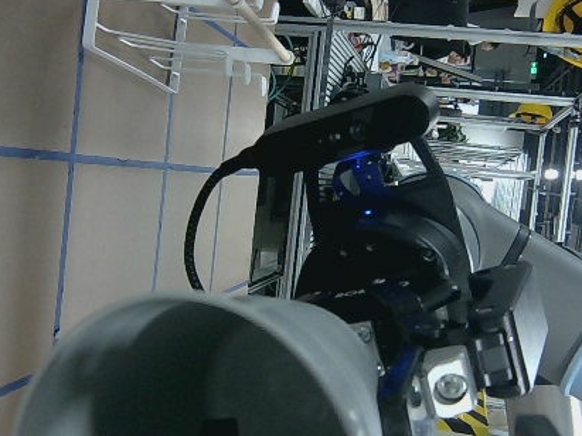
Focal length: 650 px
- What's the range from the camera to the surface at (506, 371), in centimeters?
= 19.0
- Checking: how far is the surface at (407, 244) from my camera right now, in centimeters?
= 25.9
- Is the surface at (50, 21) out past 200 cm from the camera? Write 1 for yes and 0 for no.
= 0
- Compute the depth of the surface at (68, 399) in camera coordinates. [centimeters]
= 15.6
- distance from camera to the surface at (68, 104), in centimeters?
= 72.0
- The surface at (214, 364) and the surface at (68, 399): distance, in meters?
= 0.051
